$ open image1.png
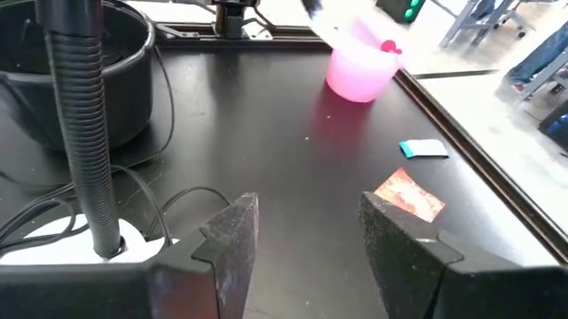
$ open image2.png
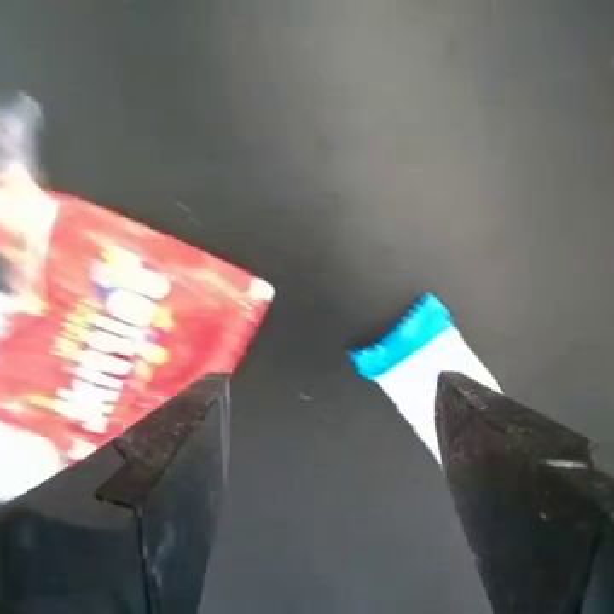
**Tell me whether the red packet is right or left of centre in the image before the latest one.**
right

